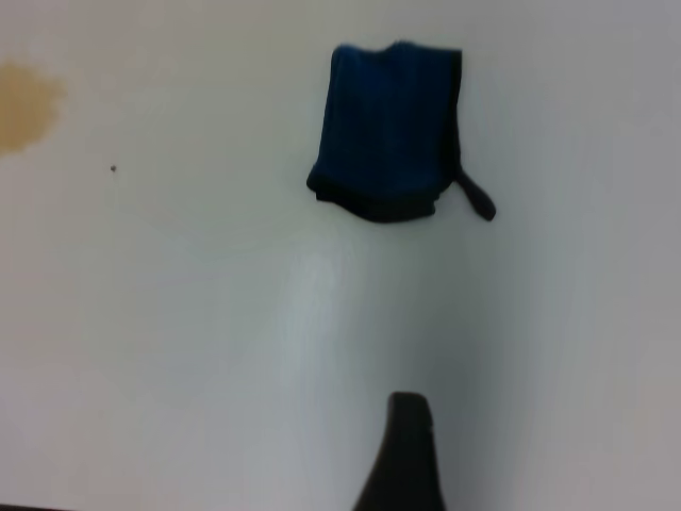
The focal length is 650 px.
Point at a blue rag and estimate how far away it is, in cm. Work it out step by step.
Pixel: (388, 159)
Opposite edges: (397, 43), (401, 220)
Size in the image = √((401 - 397)² + (220 - 43)²) = 177 px
Actual size ≈ 13.1 cm
Depth = focal length · actual size / size in the image = 650 · 13.1 / 177 = 48.1 cm
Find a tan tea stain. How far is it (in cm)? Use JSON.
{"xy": [29, 95], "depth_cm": 47.7}
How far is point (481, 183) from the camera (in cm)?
47.0
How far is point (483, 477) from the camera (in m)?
0.446
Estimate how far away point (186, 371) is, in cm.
45.3
